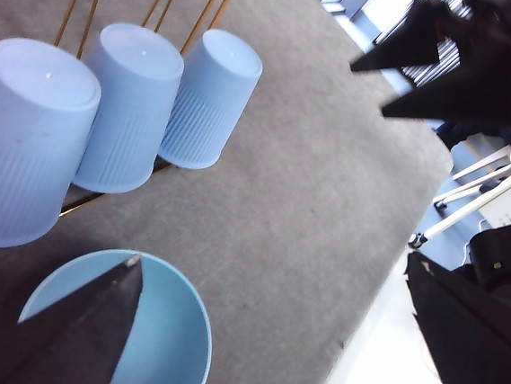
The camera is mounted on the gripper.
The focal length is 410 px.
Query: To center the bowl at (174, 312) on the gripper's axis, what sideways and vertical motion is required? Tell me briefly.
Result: That's 76mm to the left and 135mm down.
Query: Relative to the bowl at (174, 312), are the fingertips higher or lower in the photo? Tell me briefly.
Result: In the photo, the fingertips appear higher than the bowl at (174, 312).
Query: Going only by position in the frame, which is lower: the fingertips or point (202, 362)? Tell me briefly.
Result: In the frame, point (202, 362) appears lower than the fingertips.
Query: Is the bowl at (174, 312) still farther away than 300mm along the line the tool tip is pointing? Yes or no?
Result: No
